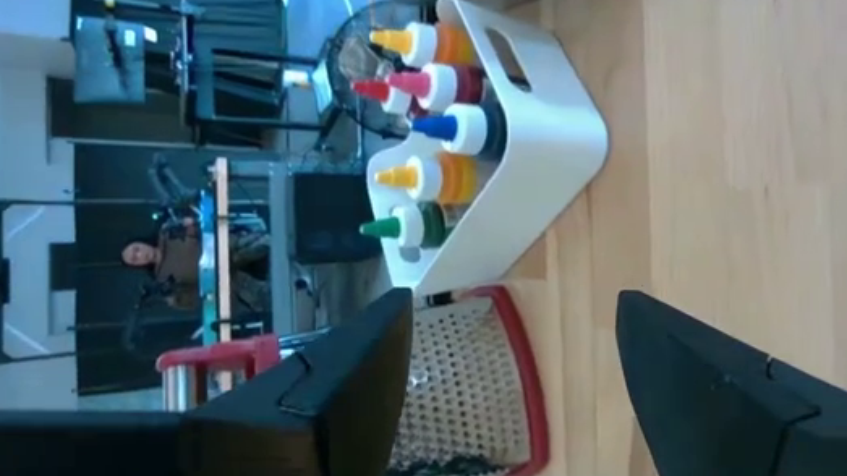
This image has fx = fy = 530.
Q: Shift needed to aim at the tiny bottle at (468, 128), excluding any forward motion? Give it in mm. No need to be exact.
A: 9 mm to the left; 5 mm up
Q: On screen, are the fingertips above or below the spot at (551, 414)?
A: above
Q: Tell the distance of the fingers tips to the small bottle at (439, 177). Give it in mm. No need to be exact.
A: 226 mm
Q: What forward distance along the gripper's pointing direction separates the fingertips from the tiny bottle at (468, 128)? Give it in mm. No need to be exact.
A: 186 mm
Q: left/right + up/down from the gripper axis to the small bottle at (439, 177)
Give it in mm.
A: 27 mm to the left; 32 mm down
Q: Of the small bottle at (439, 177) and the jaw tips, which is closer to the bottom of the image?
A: the jaw tips
